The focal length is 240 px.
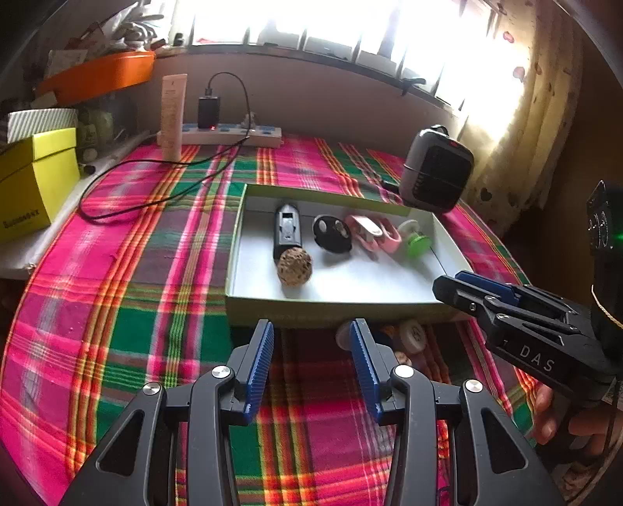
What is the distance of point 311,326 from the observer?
0.17 metres

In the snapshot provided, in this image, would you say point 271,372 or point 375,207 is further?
point 375,207

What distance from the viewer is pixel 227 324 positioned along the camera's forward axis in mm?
163

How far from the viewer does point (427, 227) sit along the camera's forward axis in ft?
0.97

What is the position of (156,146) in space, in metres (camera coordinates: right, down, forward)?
(-0.303, -0.230, 0.358)

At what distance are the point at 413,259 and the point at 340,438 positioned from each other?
0.21m

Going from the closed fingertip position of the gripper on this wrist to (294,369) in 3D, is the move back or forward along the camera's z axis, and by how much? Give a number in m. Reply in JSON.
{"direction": "forward", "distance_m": 0.020}

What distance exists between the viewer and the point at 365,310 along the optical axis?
0.528 ft

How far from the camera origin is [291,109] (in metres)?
0.51

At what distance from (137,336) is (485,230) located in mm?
580

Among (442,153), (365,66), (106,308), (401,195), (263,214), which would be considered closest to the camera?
(106,308)

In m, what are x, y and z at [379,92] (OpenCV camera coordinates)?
(0.184, -0.461, 0.505)

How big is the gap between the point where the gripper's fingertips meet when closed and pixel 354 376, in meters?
0.06

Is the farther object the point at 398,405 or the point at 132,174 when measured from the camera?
the point at 132,174

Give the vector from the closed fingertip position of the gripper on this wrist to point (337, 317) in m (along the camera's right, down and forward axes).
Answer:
(0.019, 0.002, 0.031)

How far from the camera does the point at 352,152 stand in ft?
1.67

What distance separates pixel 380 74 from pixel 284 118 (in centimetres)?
29.2

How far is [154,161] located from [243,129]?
0.655ft

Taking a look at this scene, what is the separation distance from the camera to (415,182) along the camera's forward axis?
0.34 metres

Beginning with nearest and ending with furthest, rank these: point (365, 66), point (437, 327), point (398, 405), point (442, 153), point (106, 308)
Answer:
point (398, 405)
point (106, 308)
point (437, 327)
point (442, 153)
point (365, 66)

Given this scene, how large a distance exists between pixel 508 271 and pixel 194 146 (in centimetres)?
61.5

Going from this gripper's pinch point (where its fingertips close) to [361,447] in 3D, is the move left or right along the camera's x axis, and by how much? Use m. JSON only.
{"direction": "right", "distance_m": 0.033}

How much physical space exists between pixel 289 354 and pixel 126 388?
0.12 meters

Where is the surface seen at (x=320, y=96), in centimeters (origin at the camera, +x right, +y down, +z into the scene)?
(2.4, -42.1, 49.6)

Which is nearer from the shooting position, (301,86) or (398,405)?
(398,405)

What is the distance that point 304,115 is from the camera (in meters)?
0.53

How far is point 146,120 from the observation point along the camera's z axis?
411 millimetres
